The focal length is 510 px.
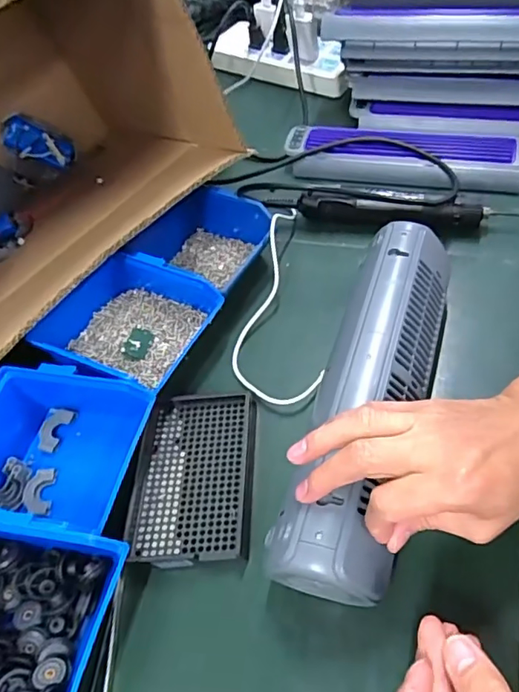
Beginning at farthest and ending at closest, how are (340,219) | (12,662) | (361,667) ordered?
1. (340,219)
2. (12,662)
3. (361,667)

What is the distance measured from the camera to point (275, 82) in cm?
79.6

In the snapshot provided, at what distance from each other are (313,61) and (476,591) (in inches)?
28.76

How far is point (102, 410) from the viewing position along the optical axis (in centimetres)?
49.1

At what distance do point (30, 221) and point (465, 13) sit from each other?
0.569m

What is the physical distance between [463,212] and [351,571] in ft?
1.295

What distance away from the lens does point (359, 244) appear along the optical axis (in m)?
0.557

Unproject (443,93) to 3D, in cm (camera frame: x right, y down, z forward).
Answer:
(24.4, -32.6, 63.3)

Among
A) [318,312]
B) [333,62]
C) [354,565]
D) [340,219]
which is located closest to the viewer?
[354,565]

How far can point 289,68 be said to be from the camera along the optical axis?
0.767 metres

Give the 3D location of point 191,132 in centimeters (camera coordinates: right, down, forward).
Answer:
(-6.9, -24.5, 61.6)

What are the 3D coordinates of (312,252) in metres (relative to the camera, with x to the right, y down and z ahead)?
(0.066, -0.102, 0.566)

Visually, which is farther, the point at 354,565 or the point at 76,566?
the point at 76,566

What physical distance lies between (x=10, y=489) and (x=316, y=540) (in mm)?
278

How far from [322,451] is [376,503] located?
0.145ft

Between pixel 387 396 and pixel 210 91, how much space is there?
14.41 inches

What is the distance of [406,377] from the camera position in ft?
1.223

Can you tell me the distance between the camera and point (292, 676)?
346 millimetres

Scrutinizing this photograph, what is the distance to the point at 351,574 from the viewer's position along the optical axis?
0.299 m

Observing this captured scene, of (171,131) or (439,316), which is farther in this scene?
(171,131)

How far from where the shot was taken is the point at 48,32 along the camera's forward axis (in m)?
0.674

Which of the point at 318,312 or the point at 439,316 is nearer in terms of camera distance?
the point at 439,316

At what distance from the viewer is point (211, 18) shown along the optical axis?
0.940 meters
